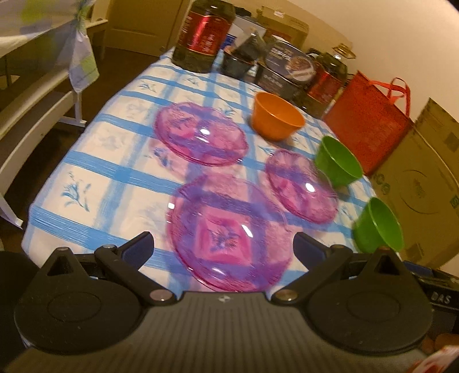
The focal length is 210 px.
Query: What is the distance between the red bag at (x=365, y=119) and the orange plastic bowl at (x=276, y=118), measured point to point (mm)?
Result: It's about 460 millimetres.
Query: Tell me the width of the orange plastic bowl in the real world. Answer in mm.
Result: roughly 115 millimetres
